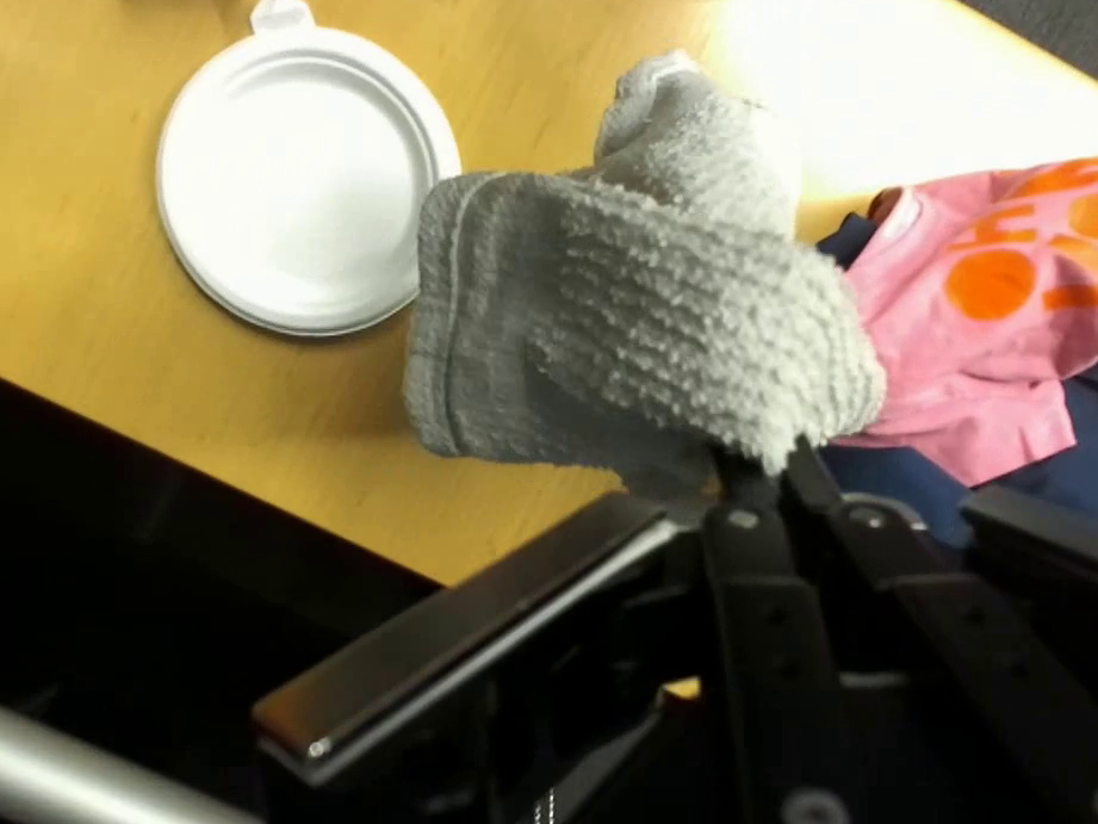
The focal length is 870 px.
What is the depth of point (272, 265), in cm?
52.9
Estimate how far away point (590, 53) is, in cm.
52.1
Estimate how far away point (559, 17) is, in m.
0.517
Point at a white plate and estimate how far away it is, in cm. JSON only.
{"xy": [305, 140], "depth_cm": 51.9}
